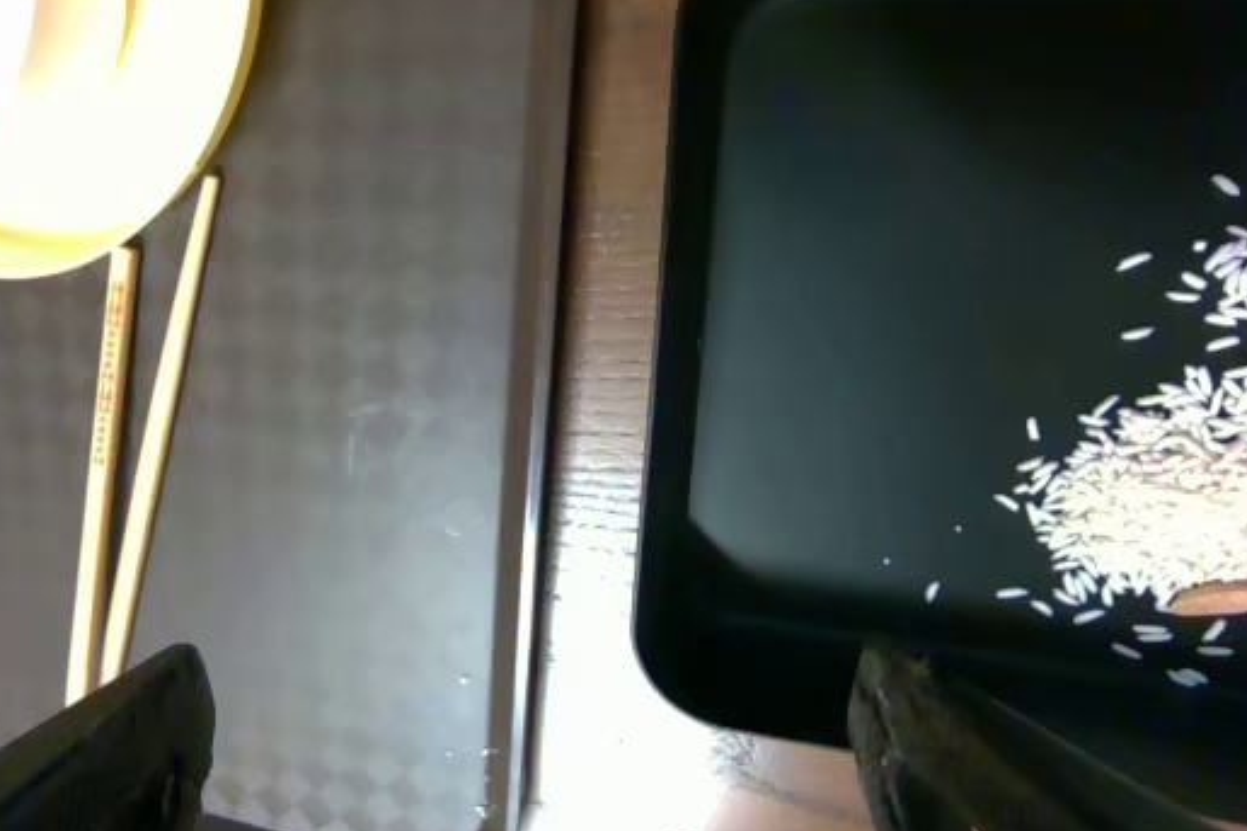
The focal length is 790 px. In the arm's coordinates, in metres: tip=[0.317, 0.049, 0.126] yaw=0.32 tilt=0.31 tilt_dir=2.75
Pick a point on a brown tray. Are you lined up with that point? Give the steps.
Brown tray: pixel (342, 560)
Spot straight below the gripper: (633, 441)
Offset right in the picture ≈ -0.093 m
Offset up in the picture ≈ -0.046 m
Picture right, in the arm's axes = (cos(yaw), sin(yaw)) = (cos(0.32), sin(0.32)) = (0.949, 0.315)
Picture up, in the arm's axes = (-sin(yaw), cos(yaw)) = (-0.315, 0.949)
Move = offset right × picture right + offset up × picture up = -0.093 × (0.949, 0.315) + (-0.046) × (-0.315, 0.949) = (-0.074, -0.073) m
Target = tip + move = (0.317, 0.049) + (-0.074, -0.073) = (0.243, -0.024) m
Distance to move = √((-0.074)² + (-0.073)²) = 0.104 m
Lined up (within 0.02 m)? 0.104 ≥ 0.02, so no
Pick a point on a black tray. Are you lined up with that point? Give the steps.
Black tray: pixel (945, 146)
Spot straight below the gripper: (633, 441)
Offset right in the picture ≈ 0.071 m
Offset up in the picture ≈ 0.079 m
Picture right, in the arm's axes = (cos(yaw), sin(yaw)) = (cos(0.32), sin(0.32)) = (0.949, 0.315)
Picture up, in the arm's axes = (-sin(yaw), cos(yaw)) = (-0.315, 0.949)
Move = offset right × picture right + offset up × picture up = 0.071 × (0.949, 0.315) + 0.079 × (-0.315, 0.949) = (0.042, 0.097) m
Target = tip + move = (0.317, 0.049) + (0.042, 0.097) = (0.359, 0.146) m
Distance to move = √(0.042² + 0.097²) = 0.106 m
Lined up (within 0.02 m)? 0.106 ≥ 0.02, so no
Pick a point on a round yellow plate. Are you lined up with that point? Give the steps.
Round yellow plate: pixel (47, 192)
Spot straight below the gripper: (633, 441)
Offset right in the picture ≈ -0.185 m
Offset up in the picture ≈ 0.071 m
Picture right, in the arm's axes = (cos(yaw), sin(yaw)) = (cos(0.32), sin(0.32)) = (0.949, 0.315)
Picture up, in the arm's axes = (-sin(yaw), cos(yaw)) = (-0.315, 0.949)
Move = offset right × picture right + offset up × picture up = -0.185 × (0.949, 0.315) + 0.071 × (-0.315, 0.949) = (-0.198, 0.009) m
Target = tip + move = (0.317, 0.049) + (-0.198, 0.009) = (0.119, 0.058) m
Distance to move = √((-0.198)² + 0.009²) = 0.198 m
Lined up (within 0.02 m)? 0.198 ≥ 0.02, so no
